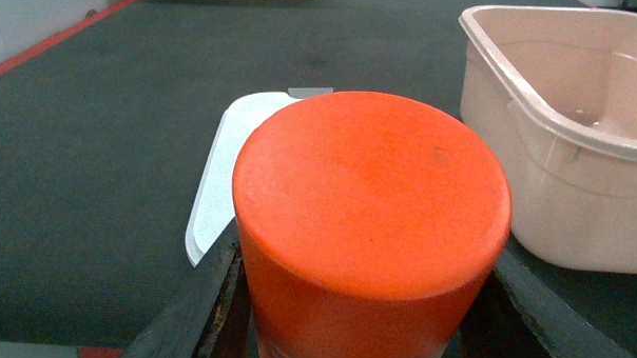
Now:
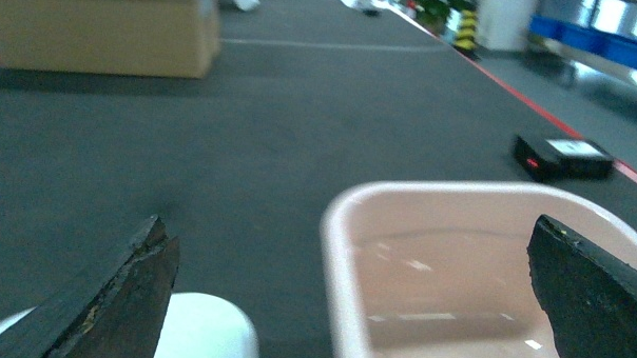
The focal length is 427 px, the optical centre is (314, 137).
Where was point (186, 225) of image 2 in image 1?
[335, 71]
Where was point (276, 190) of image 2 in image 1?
[396, 57]
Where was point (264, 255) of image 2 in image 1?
[395, 86]
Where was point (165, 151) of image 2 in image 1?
[305, 36]
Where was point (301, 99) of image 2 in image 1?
[403, 11]
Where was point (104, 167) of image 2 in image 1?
[265, 43]
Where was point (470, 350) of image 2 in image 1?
hidden
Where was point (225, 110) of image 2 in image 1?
[343, 16]
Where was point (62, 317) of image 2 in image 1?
on the gripper
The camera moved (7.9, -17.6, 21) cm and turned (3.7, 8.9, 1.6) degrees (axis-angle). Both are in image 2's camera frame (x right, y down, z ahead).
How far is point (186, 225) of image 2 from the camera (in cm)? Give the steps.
Same point in image 1: (335, 71)
Lens distortion: small
Without the rotation = (335, 71) rotated by (-3.7, -8.9, -1.6) degrees = (267, 99)
Parallax in y = 99 − 225 = -126 px
Pixels from centre = 99 − 137 = -38 px
Depth = (focal length × move down − pixels from centre × move ahead) / parallax = (427 × (-17.6) − (-38) × 21) / (-126) = (-7515.2 − (-798)) / (-126) = -6717.2 / (-126) = 53.3 cm
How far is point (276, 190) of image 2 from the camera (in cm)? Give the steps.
Same point in image 1: (396, 57)
Lens distortion: small
Without the rotation = (396, 57) rotated by (-3.7, -8.9, -1.6) degrees = (326, 85)
Parallax in y = 85 − 190 = -105 px
Pixels from centre = 85 − 137 = -52 px
Depth = (focal length × move down − pixels from centre × move ahead) / parallax = (427 × (-17.6) − (-52) × 21) / (-105) = (-7515.2 − (-1092)) / (-105) = -6423.2 / (-105) = 61.2 cm
